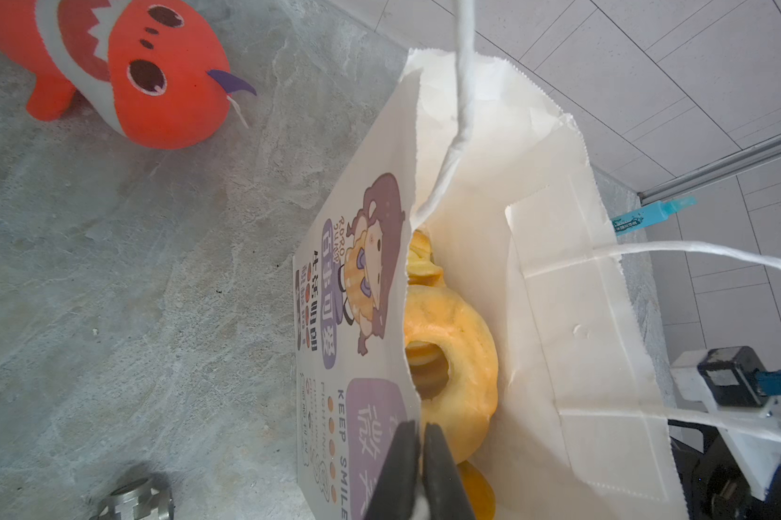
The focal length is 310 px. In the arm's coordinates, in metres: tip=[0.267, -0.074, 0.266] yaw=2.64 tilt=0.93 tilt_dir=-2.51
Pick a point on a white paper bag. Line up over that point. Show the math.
White paper bag: pixel (359, 298)
Where the gripper would land: (370, 422)
Gap right in the picture ≈ -0.004 m
Gap up in the picture ≈ 0.047 m
Picture right, in the arm's axes = (cos(yaw), sin(yaw)) = (cos(2.64), sin(2.64)) = (-0.877, 0.481)
Picture up, in the arm's axes = (-sin(yaw), cos(yaw)) = (-0.481, -0.877)
Move = gap right × picture right + gap up × picture up = -0.004 × (-0.877, 0.481) + 0.047 × (-0.481, -0.877) = (-0.019, -0.043) m
Target = tip + move = (0.267, -0.074) + (-0.019, -0.043) = (0.248, -0.117) m
Distance to move = √((-0.019)² + (-0.043)²) = 0.047 m
Already lined up (within 0.02 m)? 0.047 ≥ 0.02, so no
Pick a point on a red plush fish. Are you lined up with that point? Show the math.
Red plush fish: pixel (124, 64)
Where the gripper would land: (370, 422)
Gap right in the picture ≈ -0.152 m
Gap up in the picture ≈ 0.222 m
Picture right, in the arm's axes = (cos(yaw), sin(yaw)) = (cos(2.64), sin(2.64)) = (-0.877, 0.481)
Picture up, in the arm's axes = (-sin(yaw), cos(yaw)) = (-0.481, -0.877)
Move = gap right × picture right + gap up × picture up = -0.152 × (-0.877, 0.481) + 0.222 × (-0.481, -0.877) = (0.027, -0.268) m
Target = tip + move = (0.267, -0.074) + (0.027, -0.268) = (0.294, -0.342) m
Distance to move = √(0.027² + (-0.268)²) = 0.269 m
Lined up (within 0.02 m)? 0.269 ≥ 0.02, so no
